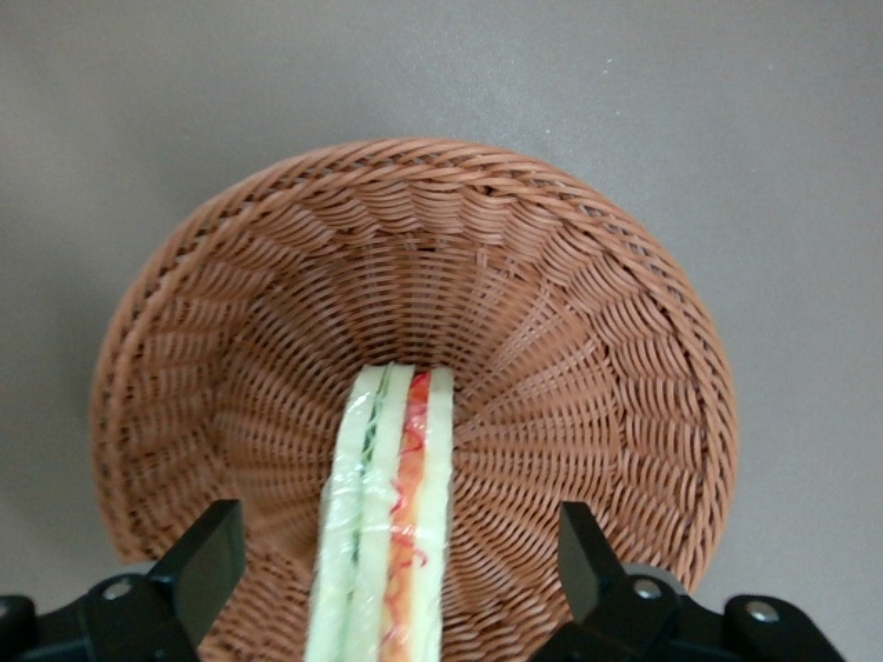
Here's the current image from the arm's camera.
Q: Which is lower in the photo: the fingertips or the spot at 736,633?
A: the spot at 736,633
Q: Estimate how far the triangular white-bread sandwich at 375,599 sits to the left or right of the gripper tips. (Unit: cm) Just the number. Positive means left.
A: +1.4
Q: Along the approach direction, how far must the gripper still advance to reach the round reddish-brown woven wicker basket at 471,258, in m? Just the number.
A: 0.113
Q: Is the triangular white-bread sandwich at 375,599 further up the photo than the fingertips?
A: no
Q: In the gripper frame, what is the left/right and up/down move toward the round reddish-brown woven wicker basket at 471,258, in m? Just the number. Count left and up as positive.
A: [-0.025, +0.074]
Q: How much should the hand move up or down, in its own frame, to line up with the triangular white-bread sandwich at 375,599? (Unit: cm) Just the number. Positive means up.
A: -5.3
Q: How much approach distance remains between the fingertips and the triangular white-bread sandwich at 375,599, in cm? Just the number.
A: 3.1
